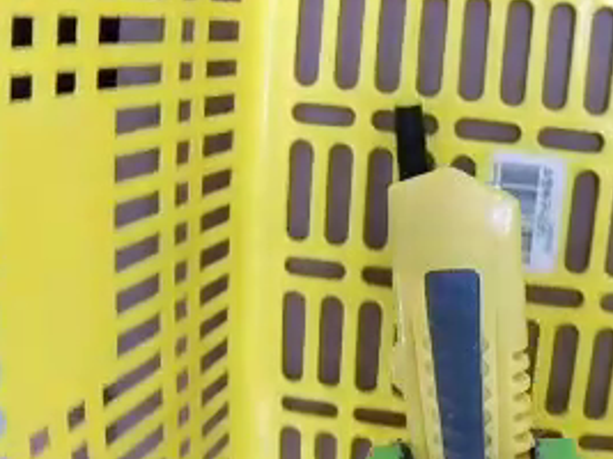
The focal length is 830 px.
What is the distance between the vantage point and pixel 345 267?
0.949 ft

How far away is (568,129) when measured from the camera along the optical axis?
0.260 meters

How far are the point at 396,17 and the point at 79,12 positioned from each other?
11.7 cm

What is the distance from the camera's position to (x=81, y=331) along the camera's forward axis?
0.678 feet

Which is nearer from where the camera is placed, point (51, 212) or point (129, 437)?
point (51, 212)

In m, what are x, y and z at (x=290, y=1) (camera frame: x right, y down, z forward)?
(-0.007, -0.076, 0.273)

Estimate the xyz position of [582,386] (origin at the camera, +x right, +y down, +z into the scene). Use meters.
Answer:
(0.096, 0.056, 0.277)

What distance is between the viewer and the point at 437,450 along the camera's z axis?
5.26 inches

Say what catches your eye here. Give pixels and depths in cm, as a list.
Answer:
- knife (453, 352): 13.2 cm

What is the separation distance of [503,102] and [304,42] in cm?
7.0

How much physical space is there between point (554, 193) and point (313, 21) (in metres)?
0.099

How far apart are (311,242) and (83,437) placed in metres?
0.112

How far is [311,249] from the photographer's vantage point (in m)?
0.291

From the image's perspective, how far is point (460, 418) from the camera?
0.132 metres

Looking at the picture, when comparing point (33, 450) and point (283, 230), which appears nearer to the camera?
point (33, 450)

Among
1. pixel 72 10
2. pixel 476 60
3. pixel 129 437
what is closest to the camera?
pixel 72 10

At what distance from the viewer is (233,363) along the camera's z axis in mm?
296

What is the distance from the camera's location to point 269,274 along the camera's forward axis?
29.6 cm
